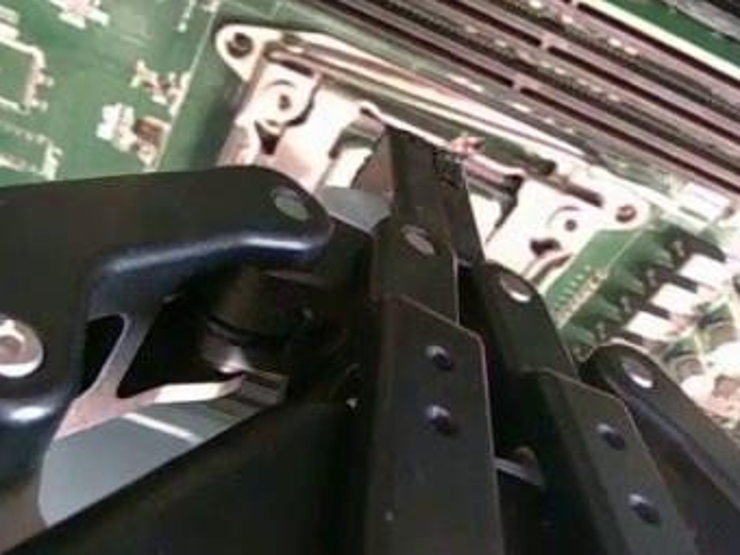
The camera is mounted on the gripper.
Compute the depth of pixel column 529, row 257 in camera coordinates. Roughly is fine.
=> 20 centimetres
Camera-wise, pixel column 371, row 342 or pixel column 144, row 109, which is closer?
=> pixel column 371, row 342
Ranking pixel column 25, row 205 and pixel column 329, row 151 by distance from the camera, which comes out farther?
=> pixel column 329, row 151
